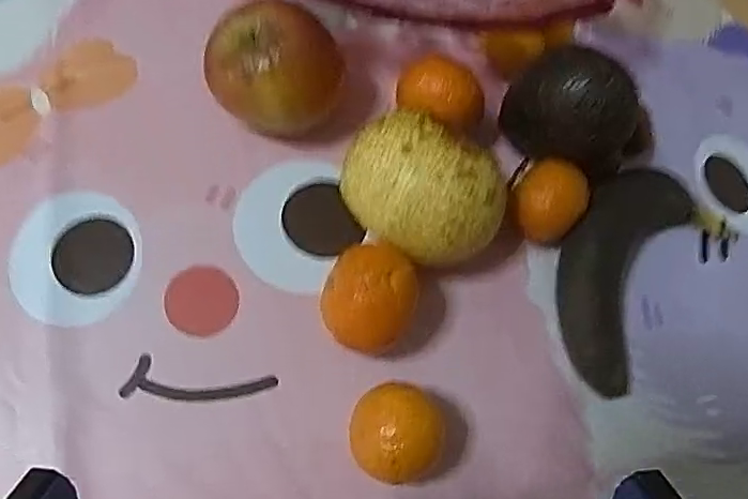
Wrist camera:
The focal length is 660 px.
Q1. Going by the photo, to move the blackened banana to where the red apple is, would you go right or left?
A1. left

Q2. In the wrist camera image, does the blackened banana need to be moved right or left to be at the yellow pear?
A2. left

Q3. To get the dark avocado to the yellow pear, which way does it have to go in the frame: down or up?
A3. down

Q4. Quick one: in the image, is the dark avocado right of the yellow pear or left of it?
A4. right

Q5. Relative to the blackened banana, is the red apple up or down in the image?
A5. up

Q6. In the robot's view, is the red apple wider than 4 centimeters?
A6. yes

